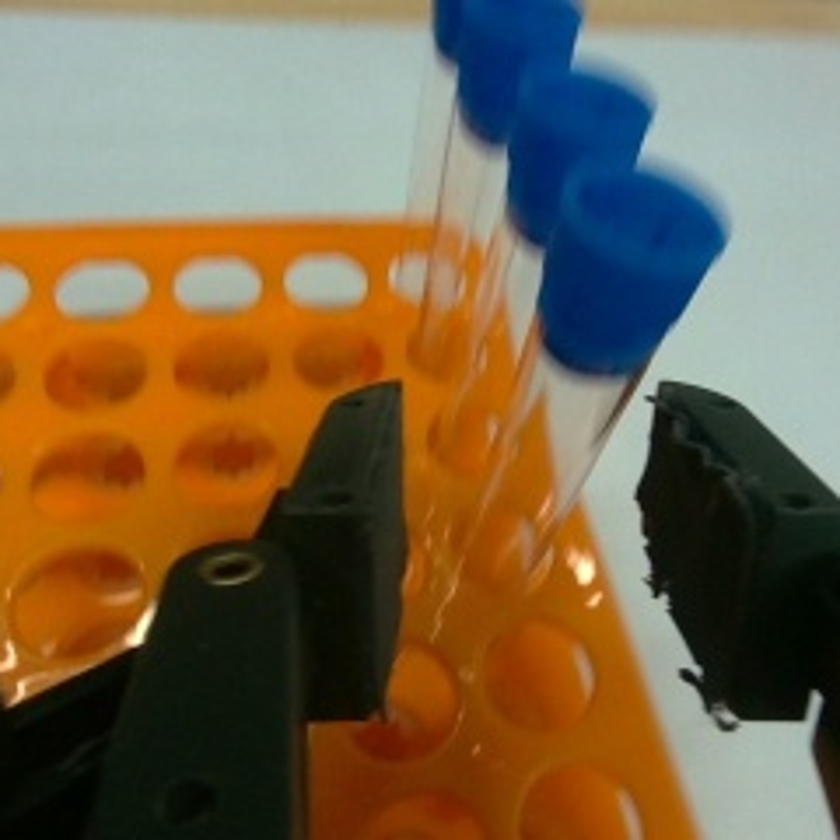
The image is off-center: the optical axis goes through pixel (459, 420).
Tell me the x, y and z of the blue stopper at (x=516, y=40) as seen from the camera, in cm, with x right, y down, z forward.

(0.7, -4.8, 9.6)

